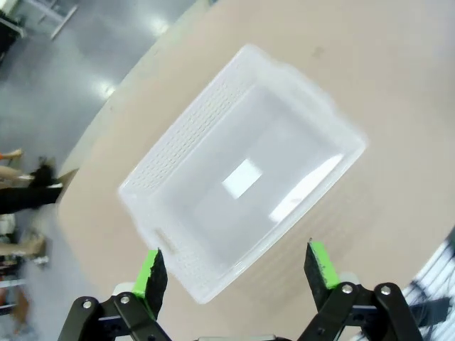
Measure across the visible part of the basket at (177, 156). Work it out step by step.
True size: about 21.0 cm
Edges: (177, 117), (292, 226)
Size in pixels = sqrt((292 - 177)^2 + (226 - 117)^2) = 158 px
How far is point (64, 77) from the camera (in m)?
1.931
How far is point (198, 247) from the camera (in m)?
0.395
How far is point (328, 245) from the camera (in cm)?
34.0
